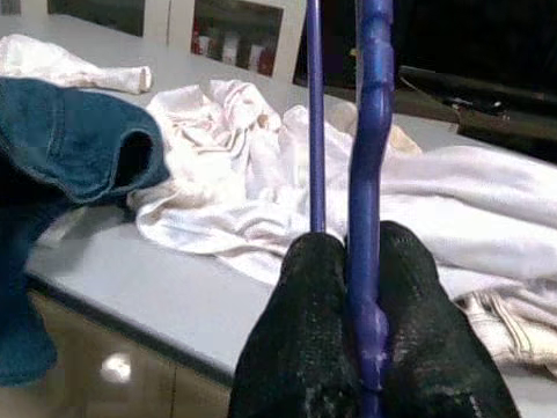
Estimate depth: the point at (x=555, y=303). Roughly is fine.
Approx. 12 in
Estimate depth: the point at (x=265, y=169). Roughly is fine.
Approx. 20 in
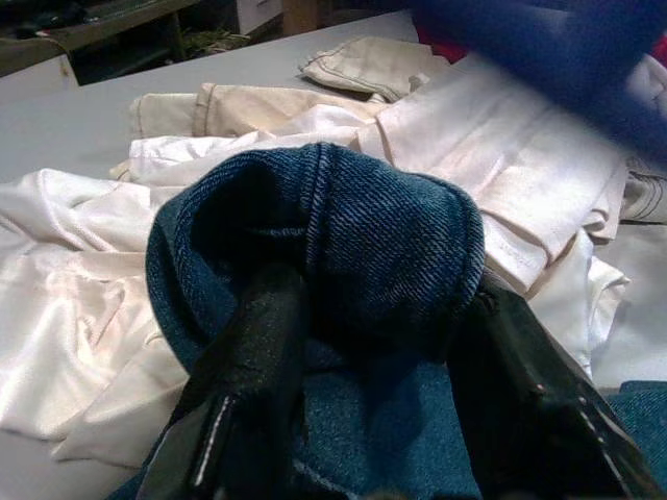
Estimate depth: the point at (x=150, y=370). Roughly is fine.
Approx. 8 in
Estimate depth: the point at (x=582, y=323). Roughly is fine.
Approx. 9 in
